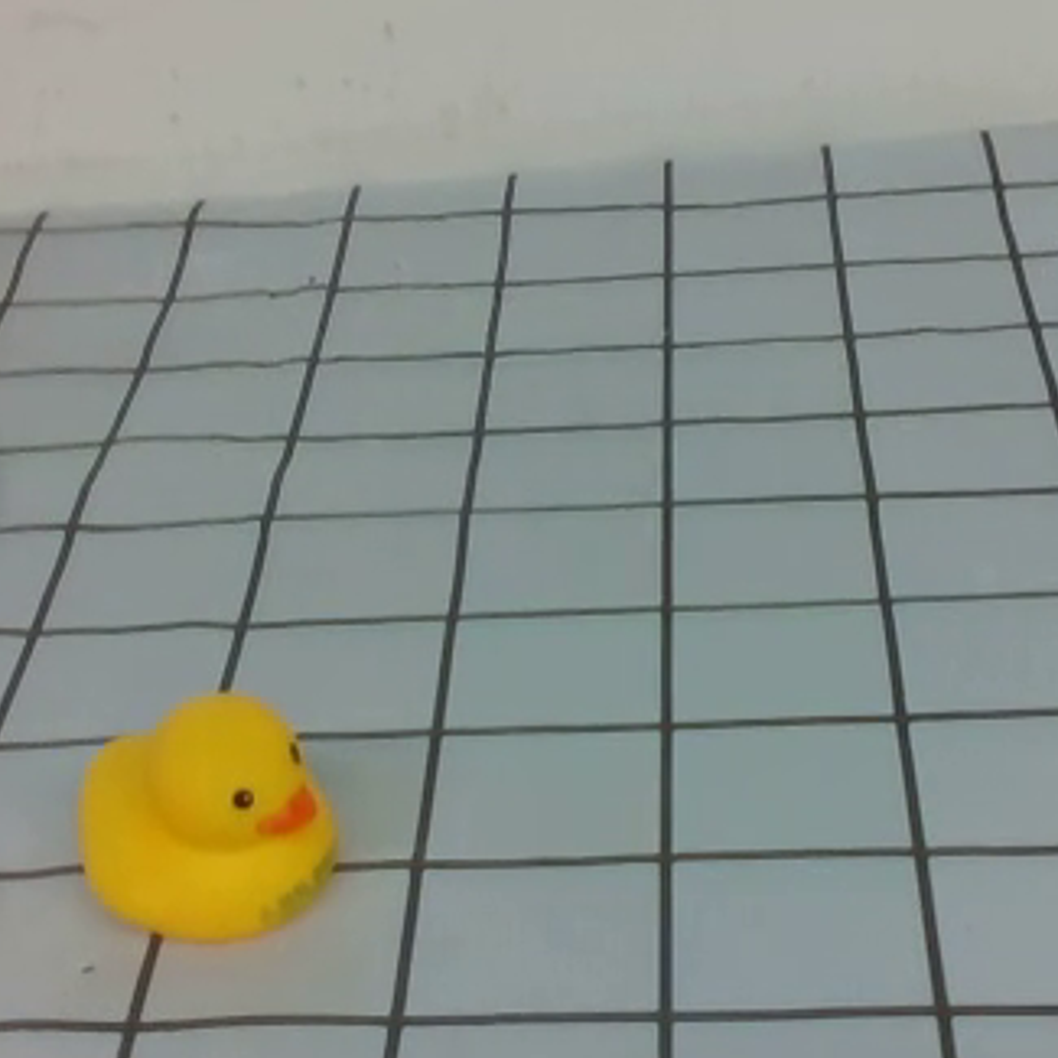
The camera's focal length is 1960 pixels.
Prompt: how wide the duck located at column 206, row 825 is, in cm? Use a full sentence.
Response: The width of the duck located at column 206, row 825 is 4.2 centimetres.

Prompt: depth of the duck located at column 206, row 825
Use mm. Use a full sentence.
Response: The range from the camera to the duck located at column 206, row 825 is 328 millimetres.

